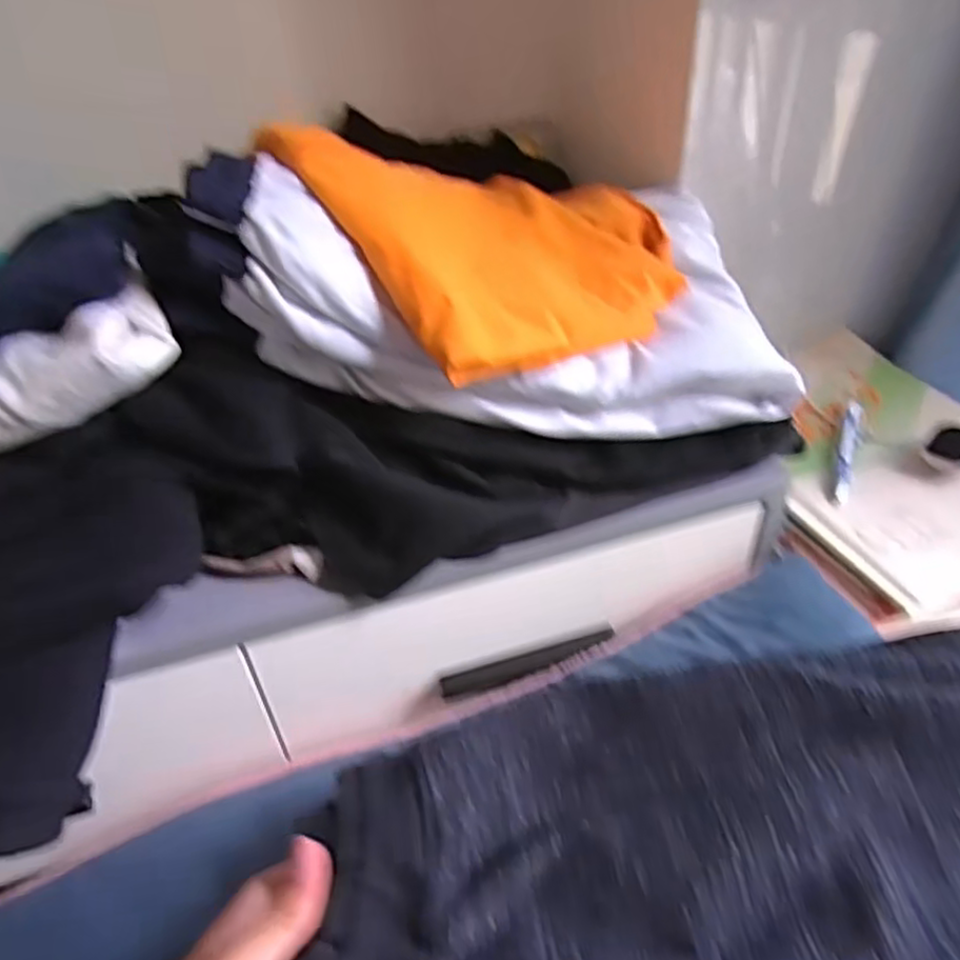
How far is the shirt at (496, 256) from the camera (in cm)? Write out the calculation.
Edge pixels: (256, 150), (666, 235)
Actual span across the line of sight ≈ 30.1 cm
Span in the image = √((666 − 256)² + (235 − 150)²) = 419 px
Focal length ≈ 710 px
Distance from the camera = focal length × actual span / span in the image = 710 × 30.1 / 419 = 51.0 cm
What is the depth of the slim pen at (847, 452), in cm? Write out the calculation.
Edge pixels: (856, 402), (836, 505)
Actual span across the line of sight ≈ 8.9 cm
Span in the image = √((856 − 836)² + (505 − 402)²) = 105 px
Distance from the camera = focal length × actual span / span in the image = 710 × 8.9 / 105 = 60.2 cm
